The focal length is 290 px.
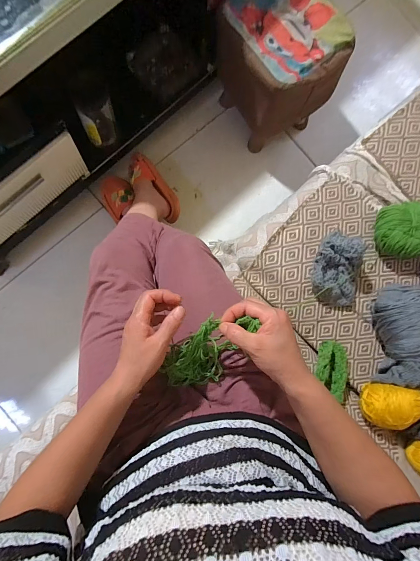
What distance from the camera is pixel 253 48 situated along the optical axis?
0.726 meters

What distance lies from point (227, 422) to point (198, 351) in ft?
0.309

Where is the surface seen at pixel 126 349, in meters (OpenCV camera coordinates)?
(-0.097, 0.081, 0.324)

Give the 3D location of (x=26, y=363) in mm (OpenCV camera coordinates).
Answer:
(-547, 250, 822)

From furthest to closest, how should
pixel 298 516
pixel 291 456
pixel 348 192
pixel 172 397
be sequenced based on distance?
pixel 348 192 → pixel 172 397 → pixel 291 456 → pixel 298 516

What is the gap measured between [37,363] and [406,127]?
1052 millimetres

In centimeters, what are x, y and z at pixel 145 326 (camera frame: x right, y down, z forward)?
(-7.6, 5.6, 33.3)

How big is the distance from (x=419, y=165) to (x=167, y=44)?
72.0cm

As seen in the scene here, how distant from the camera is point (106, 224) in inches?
36.34

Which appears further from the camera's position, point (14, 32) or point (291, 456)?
point (14, 32)

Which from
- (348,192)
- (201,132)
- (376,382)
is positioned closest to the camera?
(376,382)

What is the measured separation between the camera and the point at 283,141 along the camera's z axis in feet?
3.213

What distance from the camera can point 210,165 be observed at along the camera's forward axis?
3.094 feet

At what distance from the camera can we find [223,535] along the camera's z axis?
199 mm

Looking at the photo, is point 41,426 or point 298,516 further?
point 41,426

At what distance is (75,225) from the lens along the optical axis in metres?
0.888

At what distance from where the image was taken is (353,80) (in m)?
1.057

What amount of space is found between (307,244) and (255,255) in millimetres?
90

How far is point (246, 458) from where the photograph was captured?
1.011 feet

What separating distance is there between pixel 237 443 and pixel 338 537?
0.132 m

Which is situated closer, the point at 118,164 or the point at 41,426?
the point at 41,426

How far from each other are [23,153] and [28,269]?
325 millimetres

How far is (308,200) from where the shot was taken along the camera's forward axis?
0.546 m
